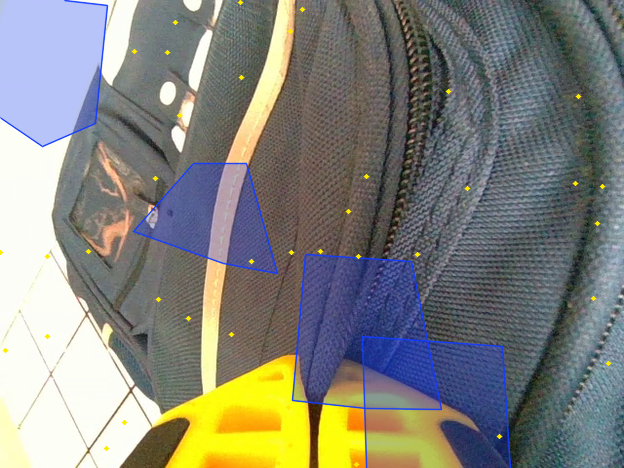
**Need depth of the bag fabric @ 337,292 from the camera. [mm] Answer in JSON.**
{"value_mm": 76}

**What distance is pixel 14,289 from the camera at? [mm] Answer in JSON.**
{"value_mm": 479}

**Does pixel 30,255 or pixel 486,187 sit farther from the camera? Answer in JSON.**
{"value": "pixel 30,255"}

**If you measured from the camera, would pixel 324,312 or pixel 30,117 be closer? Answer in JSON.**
{"value": "pixel 324,312"}

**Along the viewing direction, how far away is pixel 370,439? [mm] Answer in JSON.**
{"value_mm": 59}

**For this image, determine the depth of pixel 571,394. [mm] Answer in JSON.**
{"value_mm": 68}

